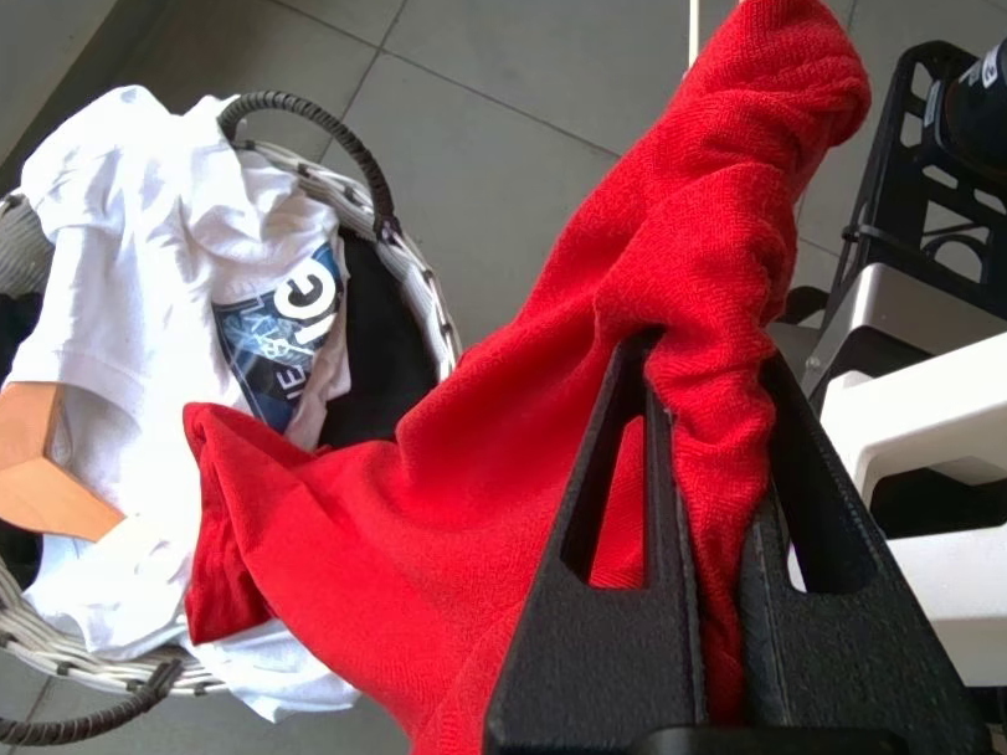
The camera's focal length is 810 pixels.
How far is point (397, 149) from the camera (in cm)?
100.2
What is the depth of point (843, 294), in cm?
60.1
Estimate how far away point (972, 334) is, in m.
0.595
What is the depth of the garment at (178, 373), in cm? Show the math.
True size ≈ 32.2 cm
Opposite edges: (169, 113), (187, 584)
Size in pixels = √((187 − 169)² + (584 − 113)²) = 471 px
Distance from the camera = focal length × true size ÷ size in pixels = 810 × 32.2 ÷ 471 = 55.4 cm
